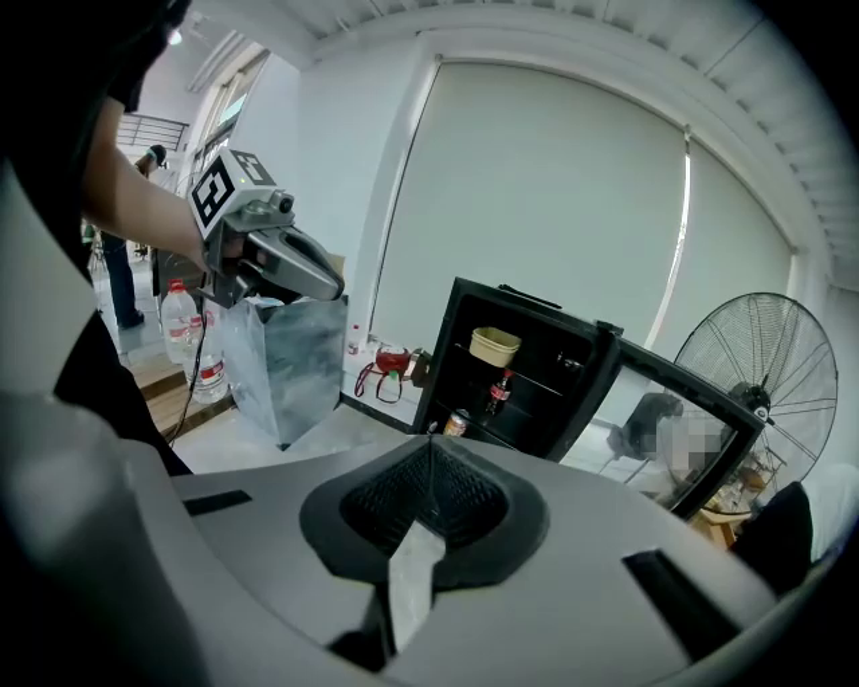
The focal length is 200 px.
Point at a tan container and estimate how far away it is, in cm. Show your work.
Location: (494, 346)
Edge pixels: (471, 337), (515, 355)
Size in the image = sqrt((515 - 471)**2 + (355 - 337)**2) = 48 px
Physical size ~ 11.8 cm
Distance = focal length * physical size / size in the image = 200 * 11.8 / 48 = 49.2 cm
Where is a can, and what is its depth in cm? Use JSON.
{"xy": [457, 424], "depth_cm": 64.3}
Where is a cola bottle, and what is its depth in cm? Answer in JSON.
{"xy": [499, 392], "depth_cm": 61.5}
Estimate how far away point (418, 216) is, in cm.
116.6
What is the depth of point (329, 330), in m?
1.055
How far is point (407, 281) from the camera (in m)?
1.287
